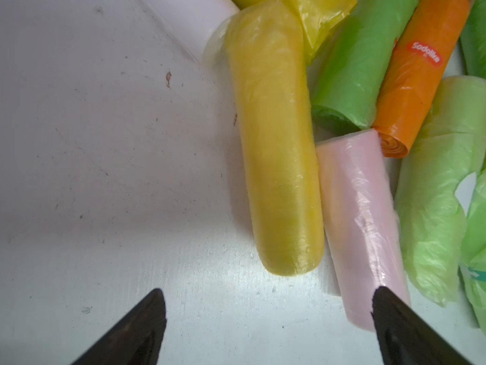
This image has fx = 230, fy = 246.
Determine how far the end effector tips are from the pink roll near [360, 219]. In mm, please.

~90 mm.

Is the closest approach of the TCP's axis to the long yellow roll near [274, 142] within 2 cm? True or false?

False.

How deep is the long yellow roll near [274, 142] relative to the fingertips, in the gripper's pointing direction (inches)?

~2.9 in.

